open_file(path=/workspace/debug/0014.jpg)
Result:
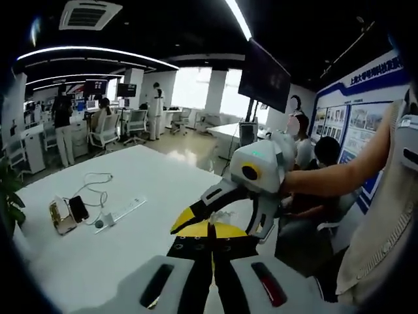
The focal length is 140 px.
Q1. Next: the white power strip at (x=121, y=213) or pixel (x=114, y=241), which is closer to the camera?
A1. pixel (x=114, y=241)

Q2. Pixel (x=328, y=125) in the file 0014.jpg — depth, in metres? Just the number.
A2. 2.29

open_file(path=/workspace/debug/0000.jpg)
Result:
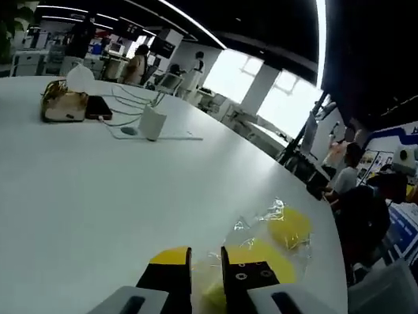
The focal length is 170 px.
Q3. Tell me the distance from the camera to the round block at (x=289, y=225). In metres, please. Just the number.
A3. 0.24

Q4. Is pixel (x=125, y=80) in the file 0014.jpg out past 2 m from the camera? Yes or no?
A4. yes

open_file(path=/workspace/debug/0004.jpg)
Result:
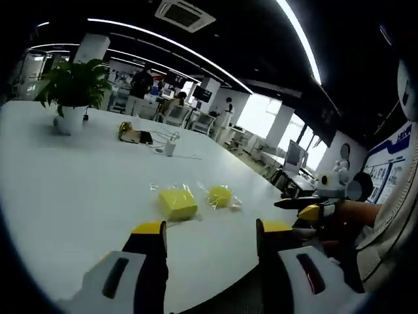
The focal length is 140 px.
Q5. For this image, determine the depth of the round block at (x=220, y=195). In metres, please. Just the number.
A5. 0.45

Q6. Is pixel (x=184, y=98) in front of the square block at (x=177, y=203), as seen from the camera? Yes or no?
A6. no

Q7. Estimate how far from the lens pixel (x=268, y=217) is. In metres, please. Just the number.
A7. 0.50

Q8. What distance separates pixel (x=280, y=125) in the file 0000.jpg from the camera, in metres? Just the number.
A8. 4.49

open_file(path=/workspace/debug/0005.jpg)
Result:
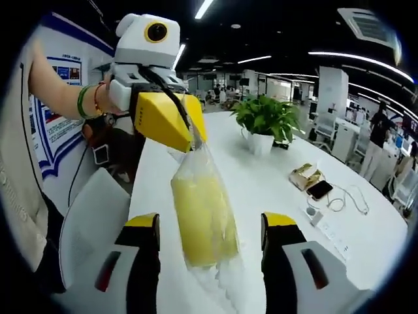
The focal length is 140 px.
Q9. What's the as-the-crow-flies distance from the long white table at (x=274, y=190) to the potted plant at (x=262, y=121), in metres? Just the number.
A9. 0.31

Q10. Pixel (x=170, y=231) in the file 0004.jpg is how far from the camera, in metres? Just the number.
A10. 0.28

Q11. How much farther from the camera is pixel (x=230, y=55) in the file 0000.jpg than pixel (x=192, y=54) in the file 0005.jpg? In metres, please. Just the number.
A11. 1.08

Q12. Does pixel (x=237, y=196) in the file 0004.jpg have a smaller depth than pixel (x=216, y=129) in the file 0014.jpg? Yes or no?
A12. yes

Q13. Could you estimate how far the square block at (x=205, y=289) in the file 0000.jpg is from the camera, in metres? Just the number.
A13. 0.13

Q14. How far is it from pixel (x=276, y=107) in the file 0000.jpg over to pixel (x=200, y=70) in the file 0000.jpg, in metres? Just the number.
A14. 2.53

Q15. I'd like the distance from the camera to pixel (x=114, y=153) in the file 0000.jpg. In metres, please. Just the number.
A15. 0.25

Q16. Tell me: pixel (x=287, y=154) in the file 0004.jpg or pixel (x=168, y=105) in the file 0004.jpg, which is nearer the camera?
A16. pixel (x=287, y=154) in the file 0004.jpg

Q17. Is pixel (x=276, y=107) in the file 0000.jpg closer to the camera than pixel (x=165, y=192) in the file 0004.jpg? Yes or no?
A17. no

